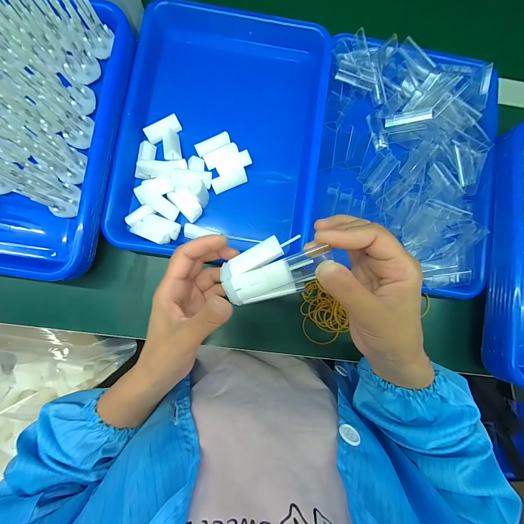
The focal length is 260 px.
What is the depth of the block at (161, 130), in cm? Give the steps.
Edge pixels: (146, 137), (179, 121)
Real size ~ 4.7 cm
Size in the image = sqrt((179 - 146)**2 + (137 - 121)**2) = 37 px
Distance = focal length * real size / size in the image = 260 * 4.7 / 37 = 33.0 cm
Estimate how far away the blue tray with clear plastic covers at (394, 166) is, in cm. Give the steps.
Edge pixels: (427, 52), (427, 293)
Real size ~ 31.5 cm
Size in the image = 293 - 52 = 241 px
Distance = focal length * real size / size in the image = 260 * 31.5 / 241 = 34.0 cm
